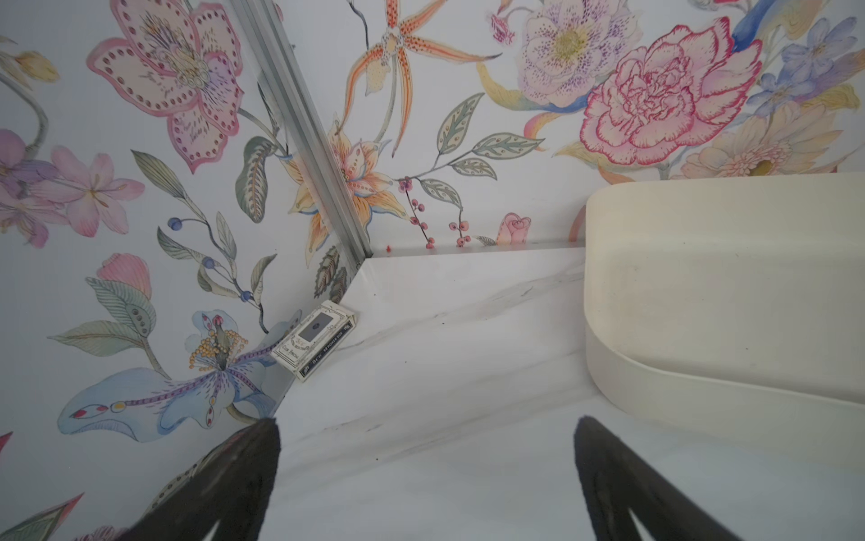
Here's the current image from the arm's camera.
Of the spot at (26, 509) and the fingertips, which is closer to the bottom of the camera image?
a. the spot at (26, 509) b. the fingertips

a

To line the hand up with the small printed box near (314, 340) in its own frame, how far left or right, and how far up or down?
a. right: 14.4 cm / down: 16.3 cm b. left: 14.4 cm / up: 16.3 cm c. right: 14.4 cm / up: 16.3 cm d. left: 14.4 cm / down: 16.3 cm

d

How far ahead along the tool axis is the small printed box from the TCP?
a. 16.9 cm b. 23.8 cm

b

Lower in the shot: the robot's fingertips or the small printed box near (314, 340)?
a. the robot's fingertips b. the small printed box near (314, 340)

a

